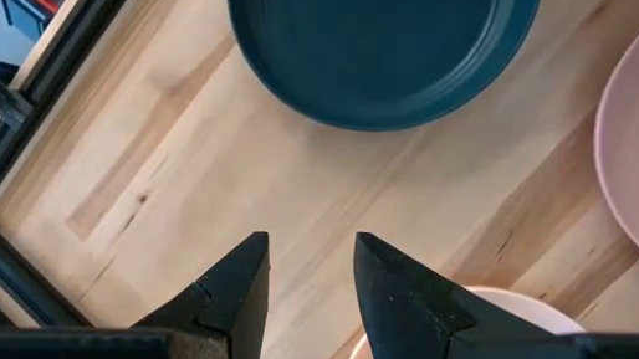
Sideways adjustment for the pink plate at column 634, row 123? Best guess: 22.3 centimetres to the right.
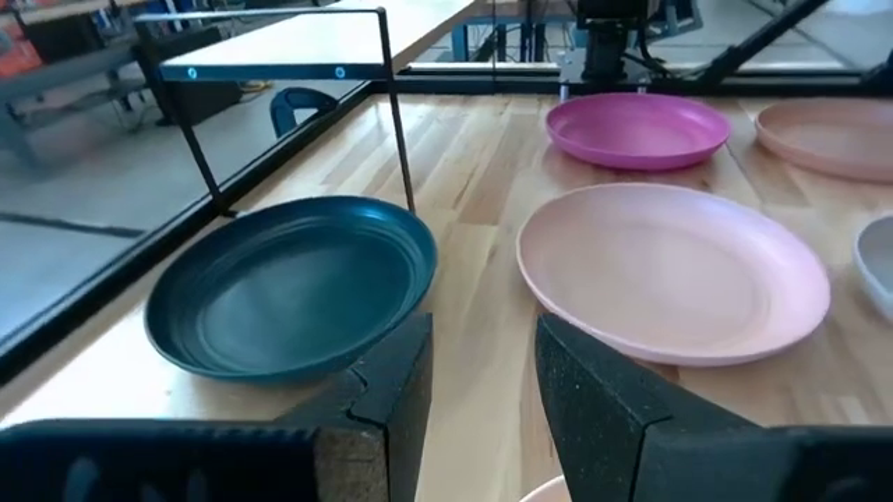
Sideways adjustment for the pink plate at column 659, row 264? Best guess: 14.9 centimetres to the right.
